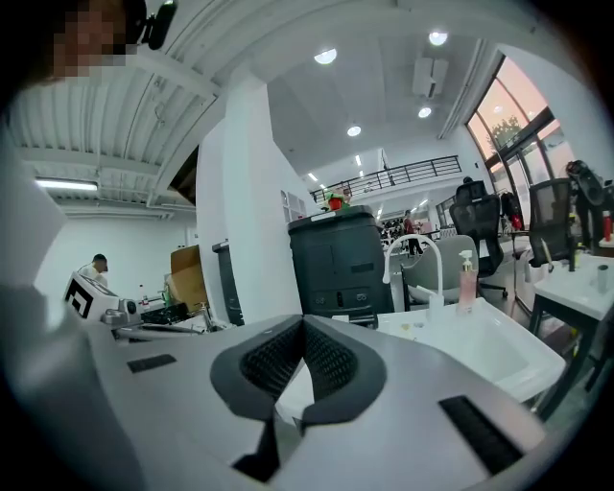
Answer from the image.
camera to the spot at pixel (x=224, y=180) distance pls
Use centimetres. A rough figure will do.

It's 70 cm away.

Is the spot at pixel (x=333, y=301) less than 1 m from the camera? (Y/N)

Y

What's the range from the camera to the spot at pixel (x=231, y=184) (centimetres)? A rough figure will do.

Depth: 67 cm.

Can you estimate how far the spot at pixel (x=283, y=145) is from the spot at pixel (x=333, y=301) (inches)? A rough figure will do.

It's about 224 in.

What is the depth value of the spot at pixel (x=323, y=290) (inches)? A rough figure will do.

About 32 in.

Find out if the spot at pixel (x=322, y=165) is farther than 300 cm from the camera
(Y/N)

Y

